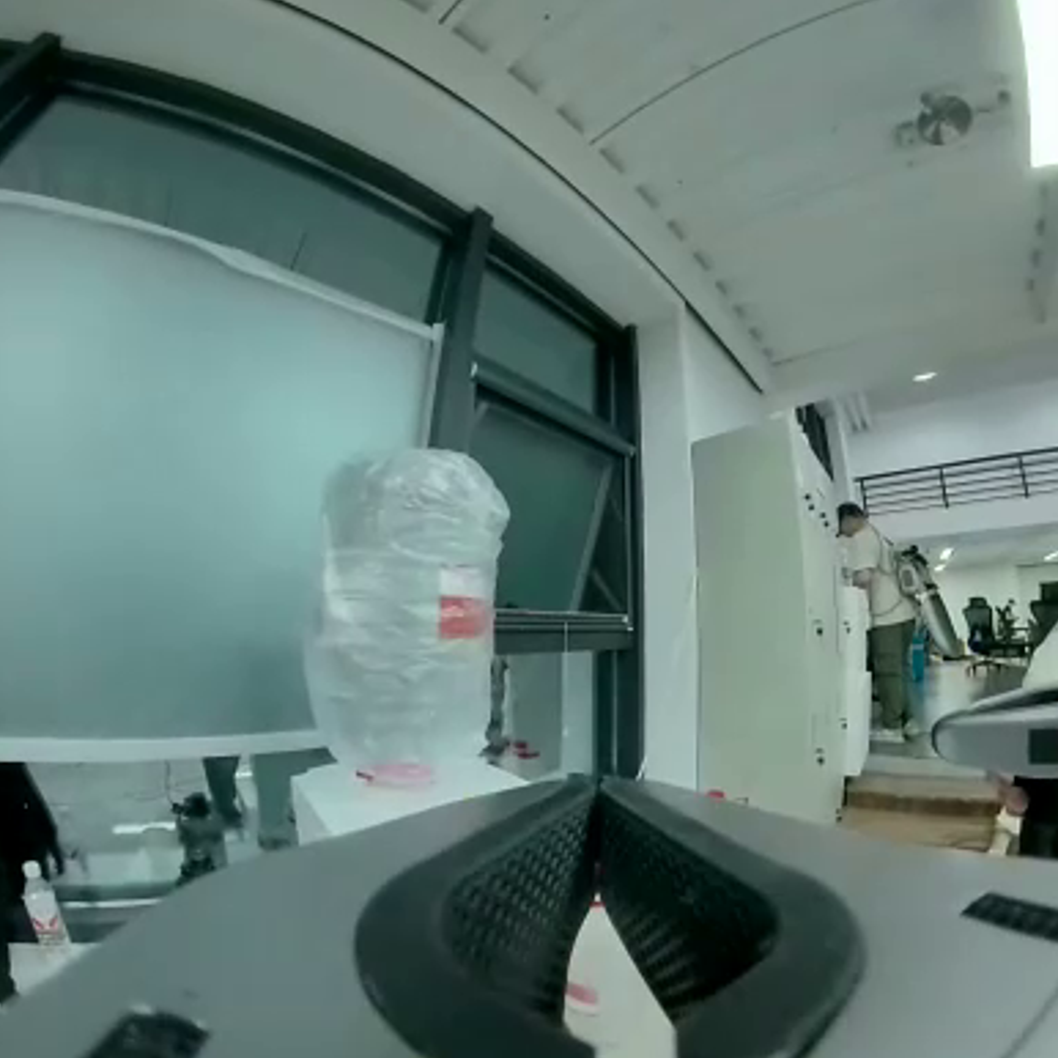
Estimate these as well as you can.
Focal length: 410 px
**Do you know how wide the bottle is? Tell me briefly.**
About 243 mm.

